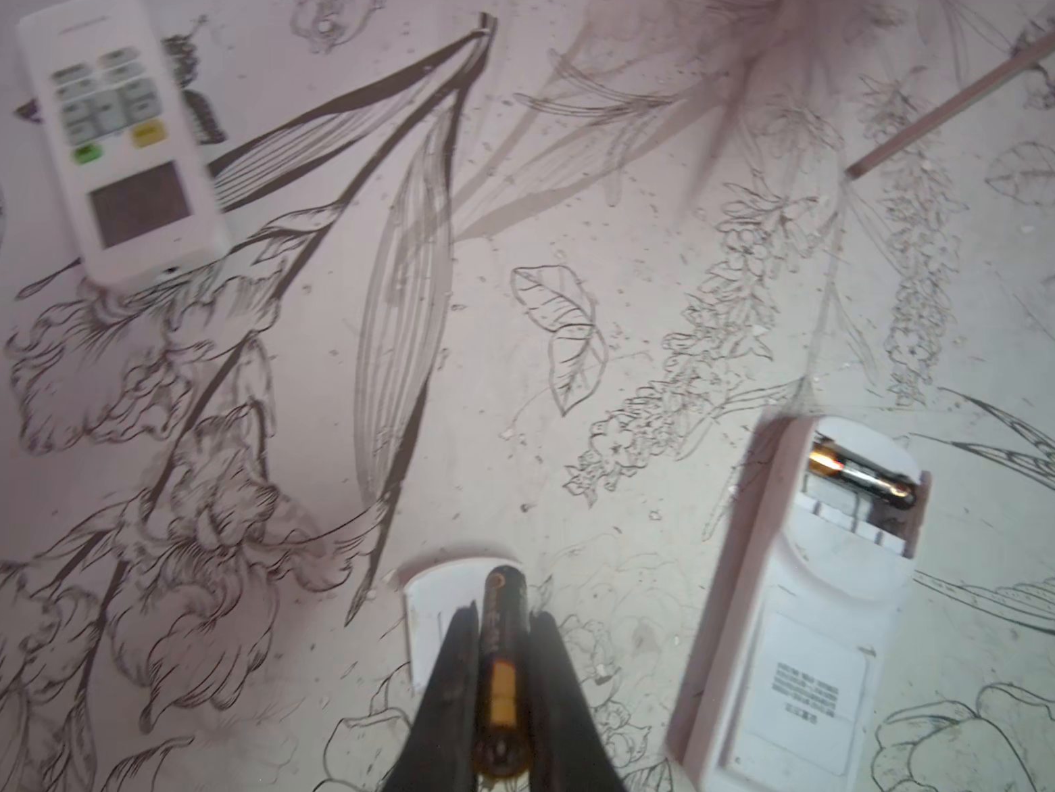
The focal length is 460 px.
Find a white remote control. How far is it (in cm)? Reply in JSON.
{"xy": [133, 175], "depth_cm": 19.4}
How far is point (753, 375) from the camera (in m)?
0.206
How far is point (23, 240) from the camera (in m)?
0.205
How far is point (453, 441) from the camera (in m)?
0.196
